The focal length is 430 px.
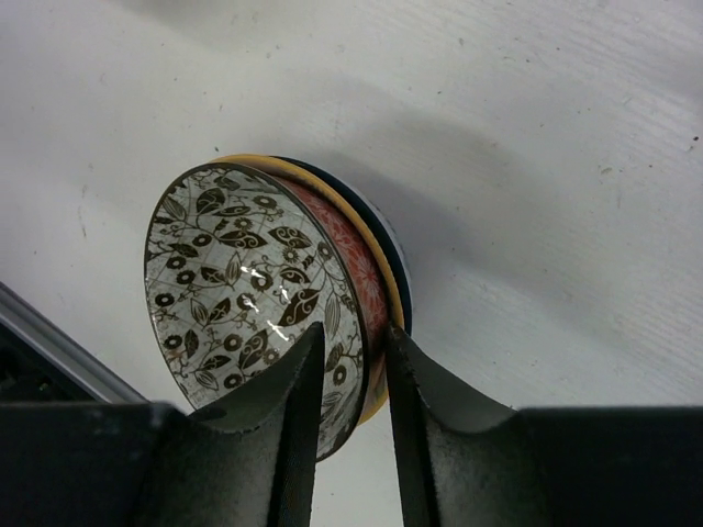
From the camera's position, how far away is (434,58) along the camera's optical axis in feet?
0.591

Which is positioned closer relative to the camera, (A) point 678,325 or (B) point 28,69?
(A) point 678,325

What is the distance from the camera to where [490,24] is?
0.167 m

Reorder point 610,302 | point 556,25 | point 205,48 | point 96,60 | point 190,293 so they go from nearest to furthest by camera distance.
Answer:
point 556,25 < point 610,302 < point 190,293 < point 205,48 < point 96,60

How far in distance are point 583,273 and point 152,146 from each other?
25.0 cm

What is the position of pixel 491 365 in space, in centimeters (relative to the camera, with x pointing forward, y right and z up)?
(21.5, 6.5, -4.7)

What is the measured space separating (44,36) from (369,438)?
1.072 feet

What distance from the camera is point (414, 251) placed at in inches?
8.37

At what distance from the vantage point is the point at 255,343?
0.699 ft

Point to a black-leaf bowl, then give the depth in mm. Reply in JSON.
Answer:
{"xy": [242, 275], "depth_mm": 210}

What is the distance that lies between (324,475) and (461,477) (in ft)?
0.908

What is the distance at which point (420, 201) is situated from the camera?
203 mm

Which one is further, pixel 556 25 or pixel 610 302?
pixel 610 302

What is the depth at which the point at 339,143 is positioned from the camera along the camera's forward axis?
211mm

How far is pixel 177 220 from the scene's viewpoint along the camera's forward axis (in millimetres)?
180

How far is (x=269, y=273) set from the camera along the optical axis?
0.686 feet

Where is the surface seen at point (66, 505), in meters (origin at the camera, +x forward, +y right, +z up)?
(0.029, -0.020, -0.016)

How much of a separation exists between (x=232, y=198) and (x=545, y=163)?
0.129m

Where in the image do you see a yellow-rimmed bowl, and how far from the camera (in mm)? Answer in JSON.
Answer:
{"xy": [379, 379], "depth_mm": 152}
